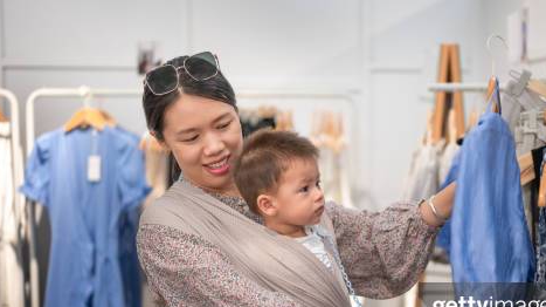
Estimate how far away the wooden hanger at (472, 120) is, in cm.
293.6
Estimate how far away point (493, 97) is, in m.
1.479
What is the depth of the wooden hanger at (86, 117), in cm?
310.0
